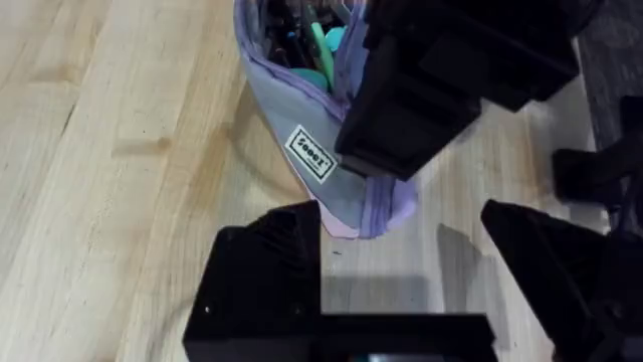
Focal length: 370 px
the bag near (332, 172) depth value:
24 centimeters.
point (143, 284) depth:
26 centimeters.
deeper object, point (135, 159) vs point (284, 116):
Point (135, 159).
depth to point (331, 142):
23 centimeters.
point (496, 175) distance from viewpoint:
30 centimeters.
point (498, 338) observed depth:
26 centimeters.
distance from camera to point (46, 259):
27 centimeters.
